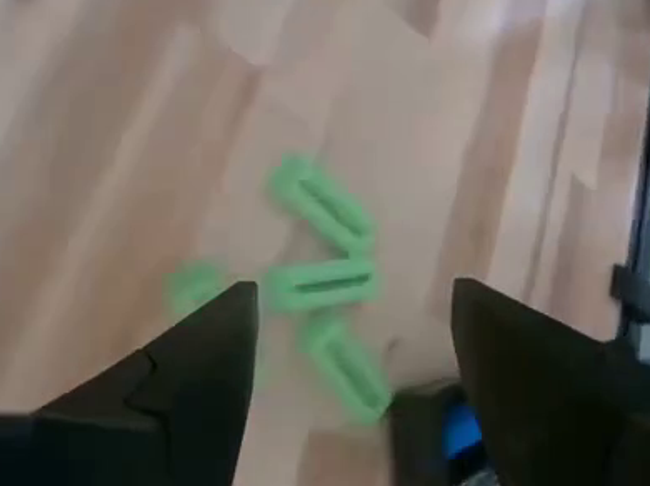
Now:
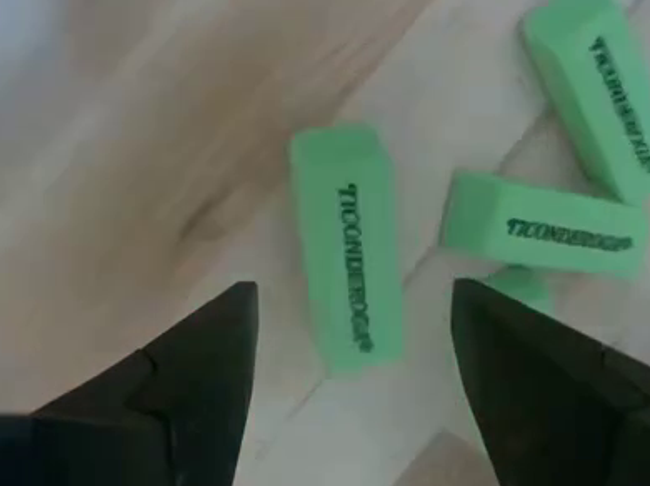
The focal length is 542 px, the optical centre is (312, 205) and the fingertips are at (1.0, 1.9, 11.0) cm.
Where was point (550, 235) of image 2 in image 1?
[322, 287]
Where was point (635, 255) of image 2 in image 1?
[376, 282]
